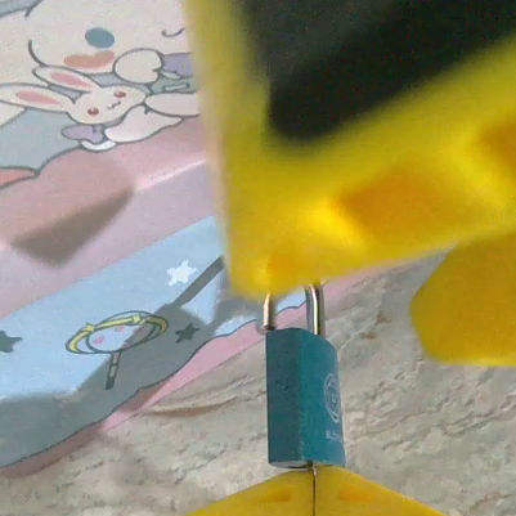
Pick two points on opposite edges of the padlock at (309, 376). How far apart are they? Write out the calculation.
Physical span ≈ 1.4 cm
Edge pixels: (266, 378), (337, 375)
Span in the image = √((337 − 266)² + (378 − 375)²) = 71 px
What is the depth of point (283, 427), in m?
0.09
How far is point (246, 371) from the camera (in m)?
0.14
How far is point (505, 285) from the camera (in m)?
0.07
